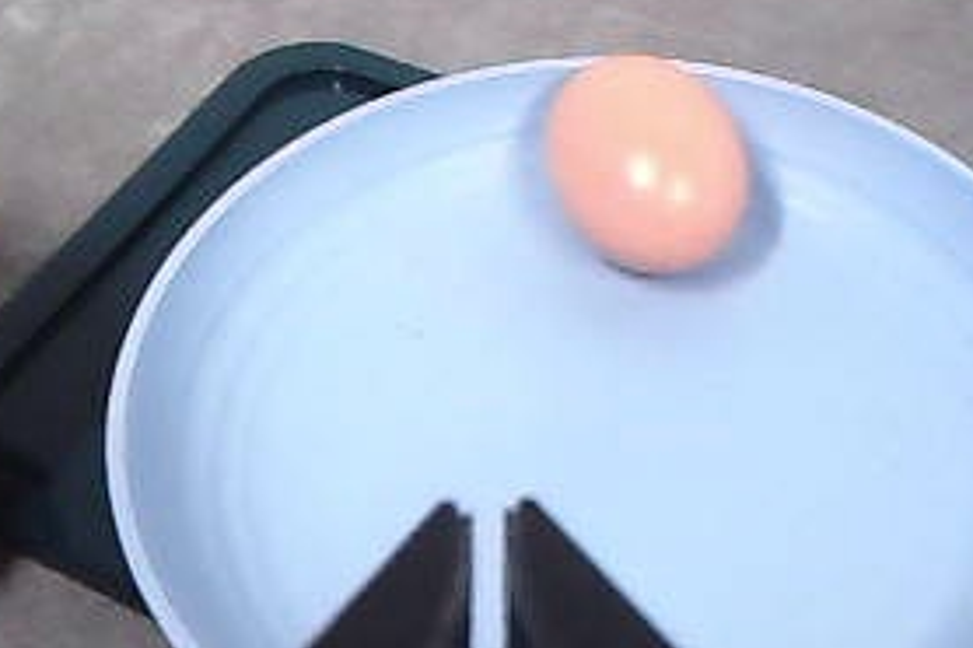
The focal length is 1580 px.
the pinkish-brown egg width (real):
44 millimetres
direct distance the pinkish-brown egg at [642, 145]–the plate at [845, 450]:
76 millimetres
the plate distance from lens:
326 millimetres
